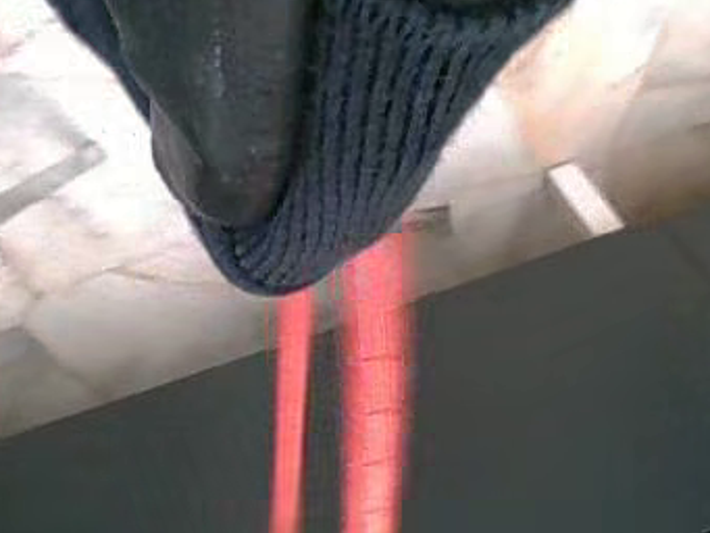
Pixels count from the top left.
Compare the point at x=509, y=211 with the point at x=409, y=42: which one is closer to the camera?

It looks like the point at x=409, y=42 is nearer.

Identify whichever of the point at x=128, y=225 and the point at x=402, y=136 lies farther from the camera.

The more distant is the point at x=128, y=225.

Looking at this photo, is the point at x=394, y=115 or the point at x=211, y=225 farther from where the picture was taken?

The point at x=211, y=225 is deeper.

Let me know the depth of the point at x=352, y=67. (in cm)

I'd say 6.3 centimeters.

